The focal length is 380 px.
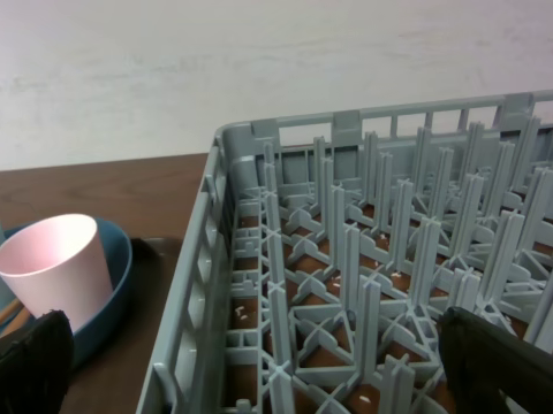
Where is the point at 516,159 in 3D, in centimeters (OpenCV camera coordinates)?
(25.9, -5.2, 42.3)

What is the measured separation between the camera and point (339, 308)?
294 millimetres

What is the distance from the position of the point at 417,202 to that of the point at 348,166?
0.09 m

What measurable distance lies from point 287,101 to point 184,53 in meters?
0.17

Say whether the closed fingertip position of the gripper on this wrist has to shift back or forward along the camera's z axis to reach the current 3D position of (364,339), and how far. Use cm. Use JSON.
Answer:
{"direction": "forward", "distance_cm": 14.6}

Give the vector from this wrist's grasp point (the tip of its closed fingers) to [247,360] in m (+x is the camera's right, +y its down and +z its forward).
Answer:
(-0.014, 0.077, 0.174)

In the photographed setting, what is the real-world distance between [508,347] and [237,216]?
1.171ft

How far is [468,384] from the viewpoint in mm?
88

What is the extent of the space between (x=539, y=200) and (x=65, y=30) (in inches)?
24.26

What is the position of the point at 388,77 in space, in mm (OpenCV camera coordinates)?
(163, -190, 559)

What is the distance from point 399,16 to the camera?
1.706 feet

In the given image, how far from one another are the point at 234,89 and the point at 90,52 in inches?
8.75

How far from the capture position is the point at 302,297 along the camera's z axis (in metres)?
0.32

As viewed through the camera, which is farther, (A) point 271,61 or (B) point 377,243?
(A) point 271,61

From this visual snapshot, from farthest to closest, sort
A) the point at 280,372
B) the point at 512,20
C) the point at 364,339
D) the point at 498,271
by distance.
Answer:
1. the point at 512,20
2. the point at 498,271
3. the point at 364,339
4. the point at 280,372

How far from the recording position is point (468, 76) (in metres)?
0.56

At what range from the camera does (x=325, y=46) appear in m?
0.54

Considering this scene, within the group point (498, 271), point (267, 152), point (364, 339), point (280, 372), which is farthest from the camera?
point (267, 152)

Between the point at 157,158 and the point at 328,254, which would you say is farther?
the point at 157,158

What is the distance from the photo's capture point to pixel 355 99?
0.57 m

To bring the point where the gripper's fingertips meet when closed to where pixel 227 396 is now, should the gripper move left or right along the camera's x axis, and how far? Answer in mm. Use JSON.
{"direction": "left", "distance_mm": 26}

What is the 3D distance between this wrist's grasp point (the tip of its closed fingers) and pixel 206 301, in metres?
0.16

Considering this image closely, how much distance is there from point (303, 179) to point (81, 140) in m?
0.40

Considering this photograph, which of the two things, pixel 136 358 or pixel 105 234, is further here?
pixel 105 234

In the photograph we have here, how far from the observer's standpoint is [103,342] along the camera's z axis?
291 mm

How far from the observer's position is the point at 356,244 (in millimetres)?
267

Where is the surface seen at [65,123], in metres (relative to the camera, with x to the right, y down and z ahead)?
(-0.350, -0.138, 0.590)
